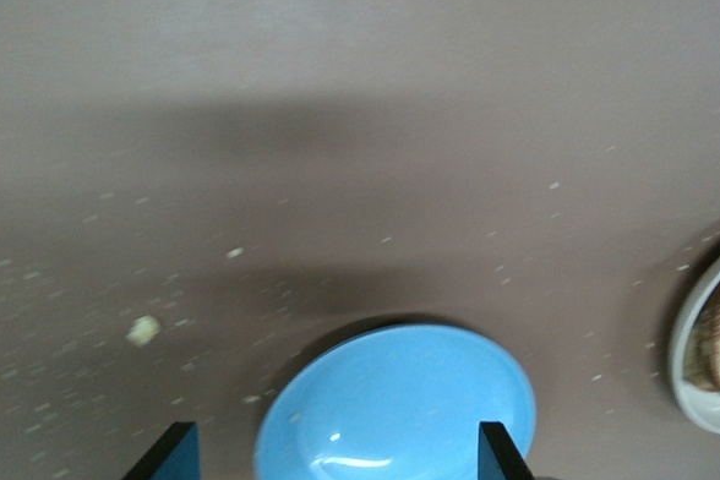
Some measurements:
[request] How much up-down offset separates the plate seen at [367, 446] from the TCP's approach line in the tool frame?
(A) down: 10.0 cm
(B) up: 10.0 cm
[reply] (A) down: 10.0 cm
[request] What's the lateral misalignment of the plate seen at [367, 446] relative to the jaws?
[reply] Right: 0.8 cm
